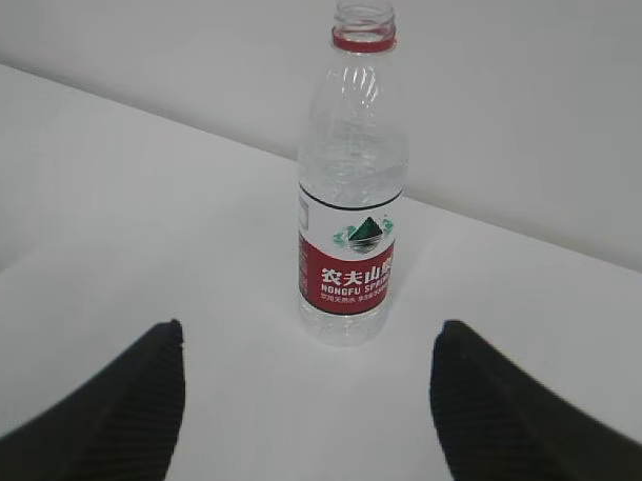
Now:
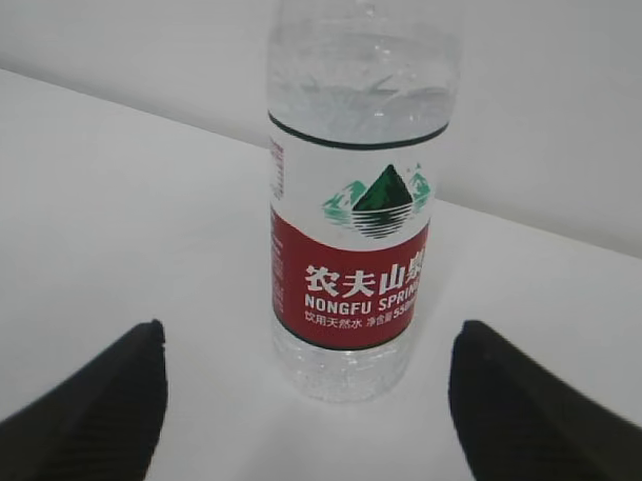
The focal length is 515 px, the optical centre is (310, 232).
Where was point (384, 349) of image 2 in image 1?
[369, 313]
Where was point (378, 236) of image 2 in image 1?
[363, 252]
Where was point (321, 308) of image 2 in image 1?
[331, 292]
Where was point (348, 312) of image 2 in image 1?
[347, 293]
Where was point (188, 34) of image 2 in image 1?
[216, 61]
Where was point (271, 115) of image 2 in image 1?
[301, 185]
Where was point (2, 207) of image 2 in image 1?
[92, 211]
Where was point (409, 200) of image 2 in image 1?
[381, 232]
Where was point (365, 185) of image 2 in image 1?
[356, 227]
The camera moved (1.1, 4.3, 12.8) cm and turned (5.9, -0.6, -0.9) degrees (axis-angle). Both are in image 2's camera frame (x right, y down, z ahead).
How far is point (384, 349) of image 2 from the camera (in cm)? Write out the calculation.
In image 1: (369, 313)
Lens distortion: small
With the camera's turn undone = (369, 313) rotated by (-5.9, 0.6, 0.9) degrees = (374, 370)
Disparity in y = 370 - 349 = 21 px
Pixels from centre = 370 - 232 = 138 px
Depth = (focal length × move down - pixels from centre × move ahead) / disparity = (515 × 4.3 - 138 × 12.8) / 21 = (2214.5 - 1766.4) / 21 = 448.1 / 21 = 21.3 cm
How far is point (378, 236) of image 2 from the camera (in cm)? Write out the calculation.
In image 1: (363, 252)
Lens distortion: small
With the camera's turn undone = (363, 252) rotated by (-5.9, 0.6, 0.9) degrees = (368, 306)
Disparity in y = 306 - 236 = 70 px
Pixels from centre = 306 - 232 = 74 px
Depth = (focal length × move down - pixels from centre × move ahead) / disparity = (515 × 4.3 - 74 × 12.8) / 70 = (2214.5 - 947.2) / 70 = 1267.3 / 70 = 18.1 cm
